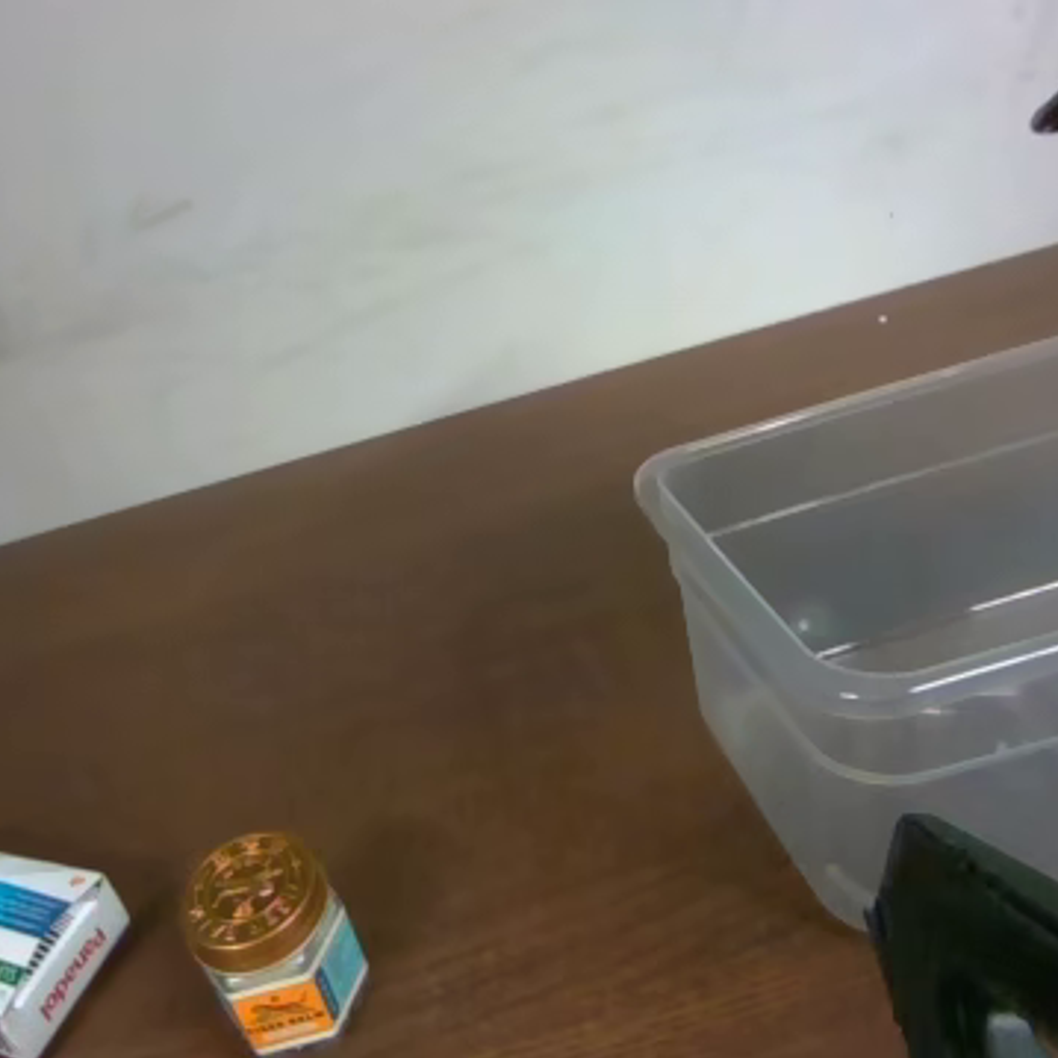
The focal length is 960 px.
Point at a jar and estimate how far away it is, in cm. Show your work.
Pixel: (266, 918)
Edge pixels: (210, 977), (340, 907)
Span in the image = sqrt((340 - 210)^2 + (977 - 907)^2) = 148 px
True span: about 3.8 cm
Depth = focal length * true span / span in the image = 960 * 3.8 / 148 = 24.6 cm
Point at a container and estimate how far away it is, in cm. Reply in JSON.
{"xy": [1021, 561], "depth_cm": 34.8}
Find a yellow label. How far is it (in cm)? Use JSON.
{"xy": [287, 1015], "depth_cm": 26.2}
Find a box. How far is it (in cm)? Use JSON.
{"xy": [39, 909], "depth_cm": 30.2}
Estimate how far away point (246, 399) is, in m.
0.607
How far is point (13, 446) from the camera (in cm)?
59.6
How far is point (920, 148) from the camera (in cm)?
61.0
